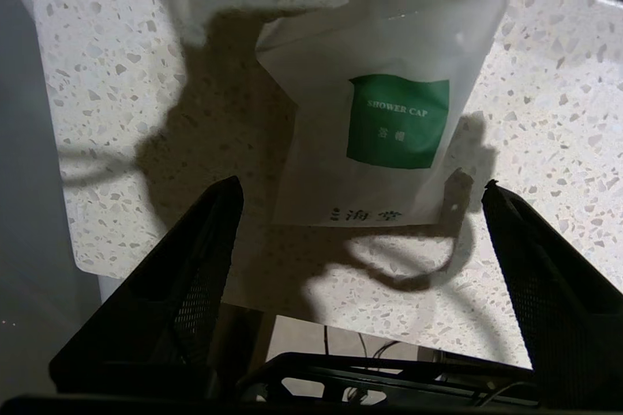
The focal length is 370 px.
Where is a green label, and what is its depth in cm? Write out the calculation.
Pixel: (400, 105)
Opposite edges: (350, 118), (444, 124)
Apparent size = √((444 - 350)² + (124 - 118)²) = 94 px
Real size ≈ 2.8 cm
Depth = focal length · real size / apparent size = 370 · 2.8 / 94 = 11.0 cm
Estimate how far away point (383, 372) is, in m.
0.300
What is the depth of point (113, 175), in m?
0.156
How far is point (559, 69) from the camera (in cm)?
12.4
